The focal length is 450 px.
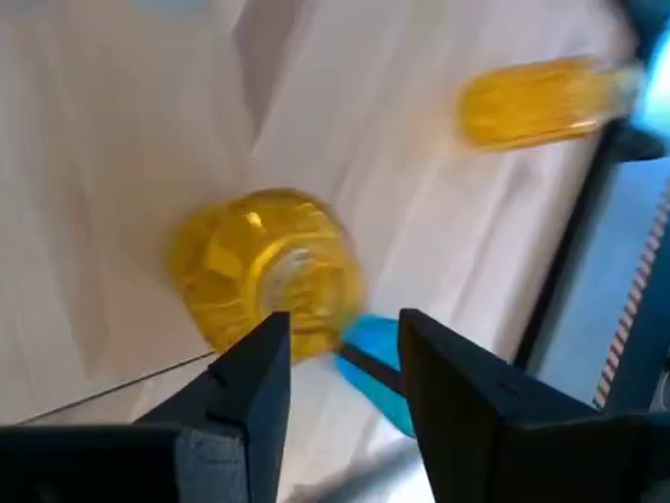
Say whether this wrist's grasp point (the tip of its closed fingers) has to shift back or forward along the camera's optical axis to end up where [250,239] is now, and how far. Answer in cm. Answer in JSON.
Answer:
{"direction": "forward", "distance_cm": 4.5}

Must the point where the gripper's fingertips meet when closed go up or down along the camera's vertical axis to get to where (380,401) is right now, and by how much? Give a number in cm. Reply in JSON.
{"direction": "down", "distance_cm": 7.9}

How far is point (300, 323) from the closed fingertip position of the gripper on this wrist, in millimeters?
52

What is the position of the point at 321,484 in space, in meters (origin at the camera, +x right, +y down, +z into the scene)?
(-0.011, 0.181, 0.351)

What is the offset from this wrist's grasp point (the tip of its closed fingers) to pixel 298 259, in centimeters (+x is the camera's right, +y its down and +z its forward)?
(-1.6, -1.6, 4.6)

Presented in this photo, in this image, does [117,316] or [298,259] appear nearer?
[298,259]

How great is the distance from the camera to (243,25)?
0.278m

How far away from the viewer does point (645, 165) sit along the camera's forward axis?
510 mm

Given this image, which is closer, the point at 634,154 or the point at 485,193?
the point at 485,193

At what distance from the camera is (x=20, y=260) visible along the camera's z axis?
0.634 feet

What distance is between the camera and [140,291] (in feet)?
0.729

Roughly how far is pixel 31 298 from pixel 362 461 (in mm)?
279

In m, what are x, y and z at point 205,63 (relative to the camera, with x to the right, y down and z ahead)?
(-0.066, -0.096, 0.226)

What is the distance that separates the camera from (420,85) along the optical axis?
35.5 cm

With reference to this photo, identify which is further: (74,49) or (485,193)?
(485,193)

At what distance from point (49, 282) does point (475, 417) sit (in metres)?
0.203

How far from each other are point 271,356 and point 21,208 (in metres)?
0.176

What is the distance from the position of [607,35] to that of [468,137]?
21.5 centimetres

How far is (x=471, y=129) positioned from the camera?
1.238 feet

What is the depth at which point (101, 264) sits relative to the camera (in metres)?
0.211

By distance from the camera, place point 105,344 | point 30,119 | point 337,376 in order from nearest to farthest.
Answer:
point 30,119
point 105,344
point 337,376

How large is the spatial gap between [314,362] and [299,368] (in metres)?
0.013

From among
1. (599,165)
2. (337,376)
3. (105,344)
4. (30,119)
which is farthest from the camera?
(599,165)

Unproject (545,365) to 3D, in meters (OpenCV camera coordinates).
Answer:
(0.207, 0.113, 0.462)

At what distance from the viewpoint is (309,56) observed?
0.996 feet

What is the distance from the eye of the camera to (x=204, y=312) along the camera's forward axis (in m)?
0.162

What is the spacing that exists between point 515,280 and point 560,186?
0.104 metres
